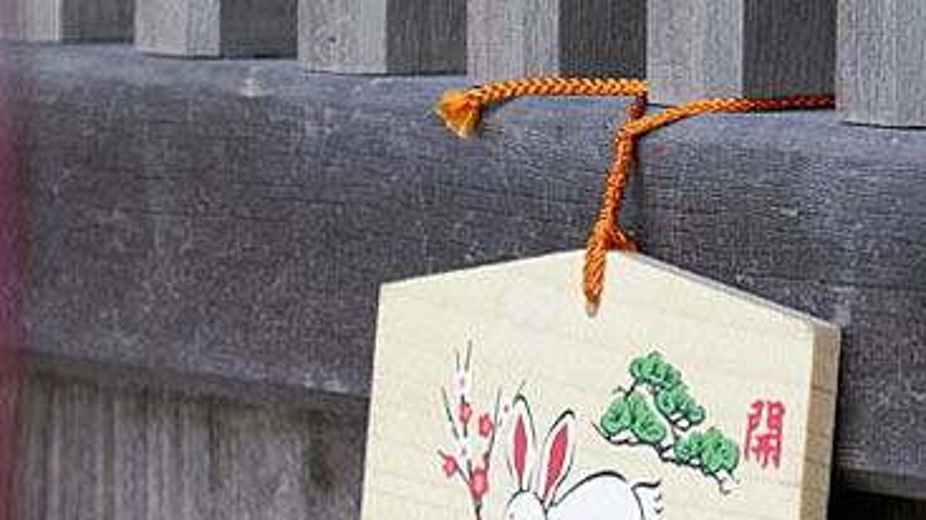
Query: For this image, determine the depth of the spot at column 69, row 220.
1: 0.8 m
2: 1.3 m
Result: 2
Query: What's the depth of the orange braided cord seen at column 621, row 137 in this frame?
1: 1.7 m
2: 1.2 m
3: 0.6 m
4: 0.8 m
Result: 2
Query: Depth of the spot at column 208, row 271 from the viewer?
1: 0.4 m
2: 0.7 m
3: 1.3 m
Result: 3
Query: Checking: how far is the spot at column 637, row 440 from the spot at column 208, row 271?
1: 1.8 m
2: 0.4 m
3: 0.8 m
4: 0.2 m
Result: 4
Query: How much distance separates the camera from the spot at column 637, row 440?
1: 0.6 m
2: 0.3 m
3: 1.2 m
4: 0.2 m
Result: 3
